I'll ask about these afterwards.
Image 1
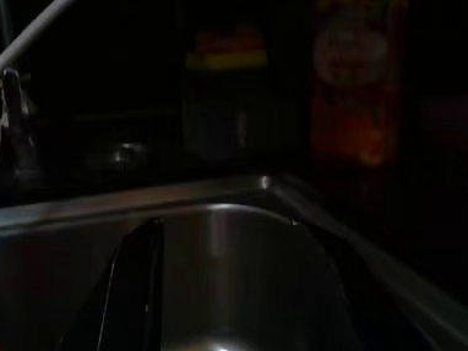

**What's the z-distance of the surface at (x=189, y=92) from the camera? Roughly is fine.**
550 mm.

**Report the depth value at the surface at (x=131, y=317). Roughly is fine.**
72 mm.

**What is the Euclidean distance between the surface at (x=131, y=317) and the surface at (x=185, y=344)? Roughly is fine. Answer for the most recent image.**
463 mm.

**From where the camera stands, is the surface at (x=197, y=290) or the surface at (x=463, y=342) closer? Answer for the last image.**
The surface at (x=463, y=342).

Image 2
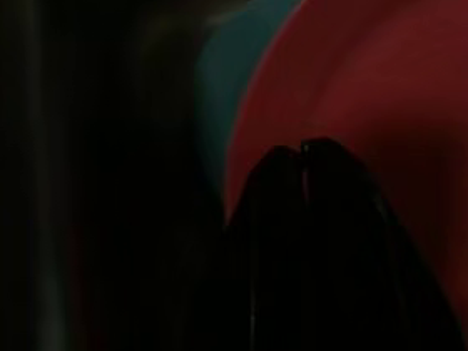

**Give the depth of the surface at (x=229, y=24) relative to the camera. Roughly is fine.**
380 mm.

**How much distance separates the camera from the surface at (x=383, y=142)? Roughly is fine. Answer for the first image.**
503 mm.

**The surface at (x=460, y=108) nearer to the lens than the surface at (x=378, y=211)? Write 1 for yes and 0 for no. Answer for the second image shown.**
0

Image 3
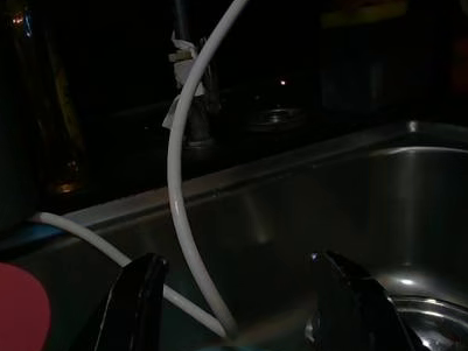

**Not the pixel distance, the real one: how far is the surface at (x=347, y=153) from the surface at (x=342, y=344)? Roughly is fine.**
470 mm.

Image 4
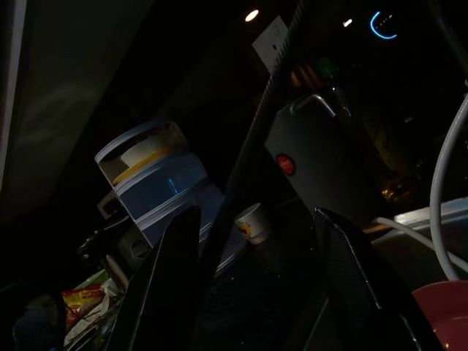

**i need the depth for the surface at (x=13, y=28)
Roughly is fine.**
494 mm.

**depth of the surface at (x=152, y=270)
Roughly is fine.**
72 mm.

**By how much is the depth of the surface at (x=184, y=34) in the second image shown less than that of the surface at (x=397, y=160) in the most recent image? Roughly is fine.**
91 mm.

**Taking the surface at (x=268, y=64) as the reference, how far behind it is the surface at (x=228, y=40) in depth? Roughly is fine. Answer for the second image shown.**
186 mm.

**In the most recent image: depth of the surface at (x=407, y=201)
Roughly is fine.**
468 mm.

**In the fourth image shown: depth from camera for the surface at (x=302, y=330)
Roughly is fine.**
378 mm.

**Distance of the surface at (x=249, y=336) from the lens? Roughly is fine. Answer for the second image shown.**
74 mm.

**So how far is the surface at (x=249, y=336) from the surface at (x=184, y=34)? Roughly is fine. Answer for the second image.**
314 mm.

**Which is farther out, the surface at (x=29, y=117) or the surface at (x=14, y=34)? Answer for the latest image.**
The surface at (x=29, y=117).

